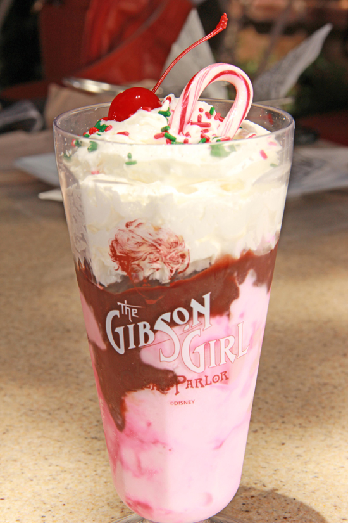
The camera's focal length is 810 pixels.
<question>depth from camera for the maraschino cherry</question>
<answer>It's roughly 30.6 centimetres from the lens.</answer>
<question>Check: the whipped cream at (x=174, y=196) nearer than 64 centimetres to camera?</question>
<answer>yep</answer>
<question>Would you say the candy cane at (x=200, y=87) sits under 50 centimetres away from the camera?</question>
<answer>yep</answer>
<question>The candy cane at (x=200, y=87) is how far from the whipped cream at (x=174, y=196)?</question>
<answer>Roughly 4.7 centimetres.</answer>
<question>How far away from the viewer does point (x=128, y=136) sit?</question>
<answer>Maybe 28.4 centimetres.</answer>
<question>If I'm looking through this camera, how far away is point (x=181, y=273)?</question>
<answer>27.6 centimetres.</answer>
